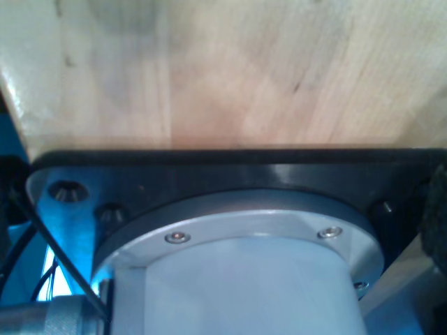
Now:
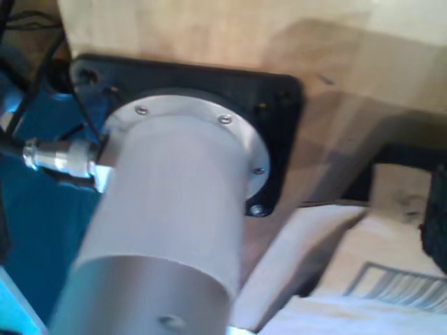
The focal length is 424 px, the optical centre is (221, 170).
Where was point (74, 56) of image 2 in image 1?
[33, 157]
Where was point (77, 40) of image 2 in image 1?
[37, 129]
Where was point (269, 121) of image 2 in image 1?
[390, 217]
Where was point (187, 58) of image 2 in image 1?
[263, 139]
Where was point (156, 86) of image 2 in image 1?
[202, 194]
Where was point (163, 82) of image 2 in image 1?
[216, 184]
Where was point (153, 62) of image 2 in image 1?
[196, 153]
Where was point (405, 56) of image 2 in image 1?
out of view
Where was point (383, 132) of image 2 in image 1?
out of view
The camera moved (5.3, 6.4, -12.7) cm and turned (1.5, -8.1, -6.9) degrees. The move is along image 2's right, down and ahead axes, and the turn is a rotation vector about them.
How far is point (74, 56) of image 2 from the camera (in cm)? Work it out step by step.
Same point in image 1: (33, 157)
Lens distortion: small
Corrected for the turn = (33, 157) rotated by (-1.5, 8.1, 6.9) degrees = (103, 151)
Parallax in y = 151 - 56 = 95 px
Pixels from centre = 151 - 170 = -19 px
Depth = (focal length * move down - pixels from centre * move ahead) / parallax = (424 * 6.4 - (-19) * (-12.7)) / 95 = (2713.6 - 241.3) / 95 = 2472.3 / 95 = 26.0 cm
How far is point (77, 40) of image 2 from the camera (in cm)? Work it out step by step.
Same point in image 1: (37, 129)
Lens distortion: small
Corrected for the turn = (37, 129) rotated by (-1.5, 8.1, 6.9) degrees = (110, 125)
Parallax in y = 125 - 40 = 85 px
Pixels from centre = 125 - 170 = -45 px
Depth = (focal length * move down - pixels from centre * move ahead) / parallax = (424 * 6.4 - (-45) * (-12.7)) / 85 = (2713.6 - 571.5) / 85 = 2142.1 / 85 = 25.2 cm
